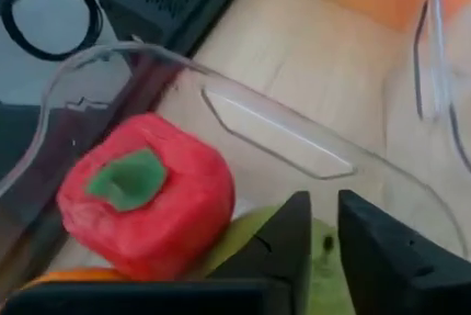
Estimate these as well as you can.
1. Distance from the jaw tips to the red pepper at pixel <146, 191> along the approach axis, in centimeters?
The axial distance from the jaws to the red pepper at pixel <146, 191> is 3 cm.
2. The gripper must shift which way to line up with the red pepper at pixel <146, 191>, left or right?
Relative to the end effector, the red pepper at pixel <146, 191> falls on the left.
